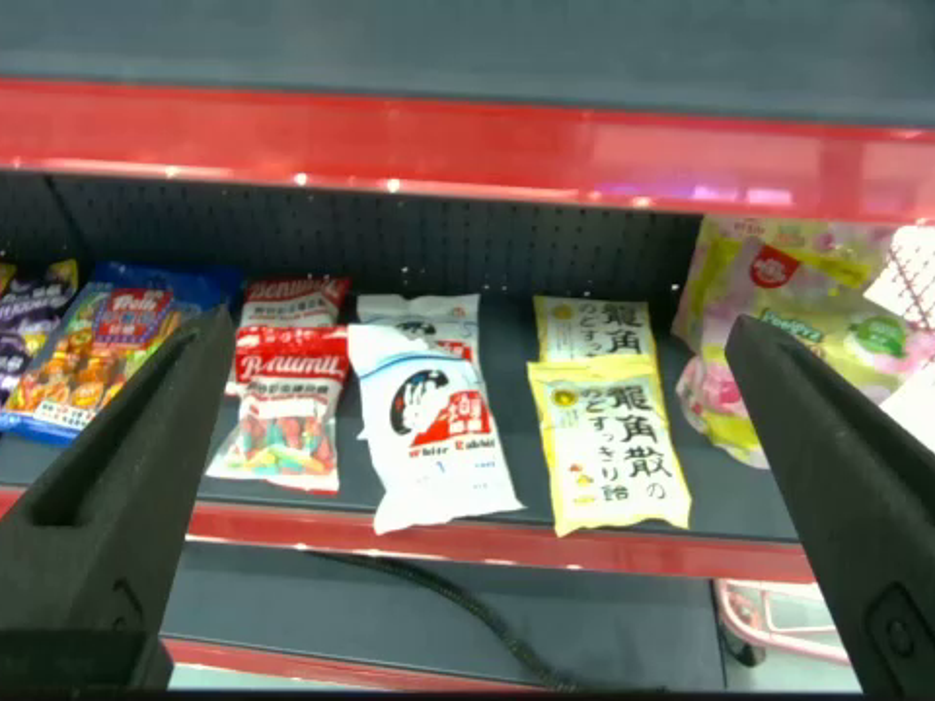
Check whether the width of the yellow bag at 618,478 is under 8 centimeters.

No.

